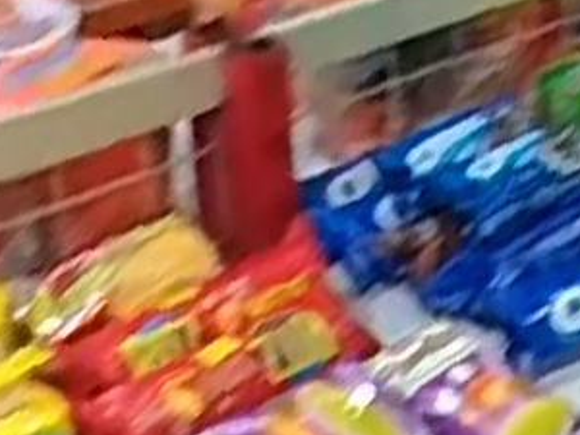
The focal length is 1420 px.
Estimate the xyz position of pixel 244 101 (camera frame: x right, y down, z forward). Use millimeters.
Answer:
(-24, -63, 781)

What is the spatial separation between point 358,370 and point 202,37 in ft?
0.842

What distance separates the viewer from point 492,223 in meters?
0.750

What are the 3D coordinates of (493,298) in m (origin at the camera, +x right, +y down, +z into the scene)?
(0.106, 0.042, 0.730)

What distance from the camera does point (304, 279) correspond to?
74.5cm

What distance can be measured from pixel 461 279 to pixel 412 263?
4.1 cm

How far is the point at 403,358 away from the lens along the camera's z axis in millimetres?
703

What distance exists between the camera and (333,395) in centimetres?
62.8

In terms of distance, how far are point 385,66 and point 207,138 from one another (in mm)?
134

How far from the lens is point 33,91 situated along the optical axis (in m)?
0.800

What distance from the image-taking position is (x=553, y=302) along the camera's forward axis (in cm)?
71.0

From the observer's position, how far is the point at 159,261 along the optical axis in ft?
2.502

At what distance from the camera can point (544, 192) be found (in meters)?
0.774

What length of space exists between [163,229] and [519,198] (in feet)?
0.630

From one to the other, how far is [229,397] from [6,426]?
0.112 meters

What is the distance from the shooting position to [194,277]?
2.472 feet

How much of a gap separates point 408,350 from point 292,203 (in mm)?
151

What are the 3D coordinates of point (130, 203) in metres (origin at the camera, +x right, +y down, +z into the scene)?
(-0.085, -0.007, 0.781)
